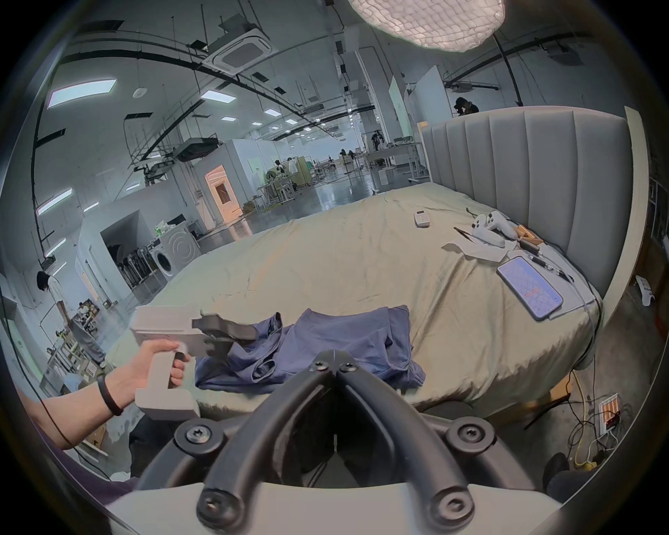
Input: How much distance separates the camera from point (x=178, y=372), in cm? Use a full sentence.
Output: Seen from the camera, point (x=178, y=372) lies at a depth of 22.2 centimetres.
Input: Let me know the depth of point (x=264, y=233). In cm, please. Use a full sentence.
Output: The z-distance from the camera to point (x=264, y=233) is 121.7 centimetres.
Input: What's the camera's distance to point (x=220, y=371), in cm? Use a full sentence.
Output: The z-distance from the camera to point (x=220, y=371) is 31.1 centimetres.
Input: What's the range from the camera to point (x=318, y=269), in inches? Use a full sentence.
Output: Relative to the camera, point (x=318, y=269) sits at a depth of 23.3 inches.
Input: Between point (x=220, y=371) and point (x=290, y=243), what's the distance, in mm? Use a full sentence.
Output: A string stretched from point (x=220, y=371) to point (x=290, y=243) would measure 645 millimetres.
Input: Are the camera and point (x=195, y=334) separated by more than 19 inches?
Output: no
